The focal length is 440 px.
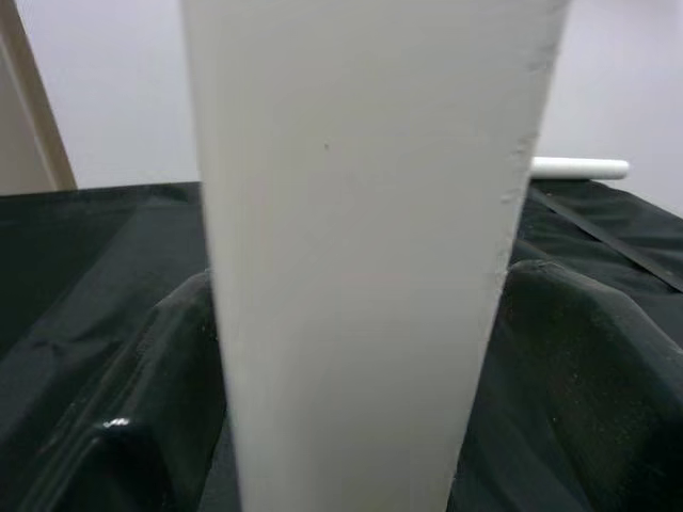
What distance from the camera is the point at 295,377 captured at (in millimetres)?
65

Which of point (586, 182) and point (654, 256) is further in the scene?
point (586, 182)

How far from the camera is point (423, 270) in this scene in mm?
60

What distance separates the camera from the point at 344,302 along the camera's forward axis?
0.061 metres

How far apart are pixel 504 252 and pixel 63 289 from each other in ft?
1.110

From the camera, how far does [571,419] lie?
7.1 centimetres

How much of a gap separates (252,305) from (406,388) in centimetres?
2.8

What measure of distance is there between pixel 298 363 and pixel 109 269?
330mm

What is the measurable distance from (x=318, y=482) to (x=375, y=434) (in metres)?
0.014

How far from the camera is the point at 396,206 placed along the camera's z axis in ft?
0.187

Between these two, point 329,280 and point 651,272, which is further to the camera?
point 651,272

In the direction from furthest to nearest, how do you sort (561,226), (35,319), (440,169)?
(561,226), (35,319), (440,169)

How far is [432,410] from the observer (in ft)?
0.234

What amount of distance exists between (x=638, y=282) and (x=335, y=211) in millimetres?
350

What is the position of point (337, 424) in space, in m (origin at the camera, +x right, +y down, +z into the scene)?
(-0.001, 0.027, 0.069)

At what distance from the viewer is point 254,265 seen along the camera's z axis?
0.059 meters

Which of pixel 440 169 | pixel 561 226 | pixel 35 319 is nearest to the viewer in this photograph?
pixel 440 169

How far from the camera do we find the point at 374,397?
0.223ft

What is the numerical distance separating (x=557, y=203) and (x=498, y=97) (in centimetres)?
50.9

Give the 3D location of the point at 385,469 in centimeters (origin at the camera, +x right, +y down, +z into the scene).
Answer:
(0.7, 3.8, 7.6)

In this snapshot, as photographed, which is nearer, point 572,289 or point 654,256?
point 572,289

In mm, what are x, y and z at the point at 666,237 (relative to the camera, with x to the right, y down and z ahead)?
(297, -15, 398)

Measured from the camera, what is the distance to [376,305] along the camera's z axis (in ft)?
0.203
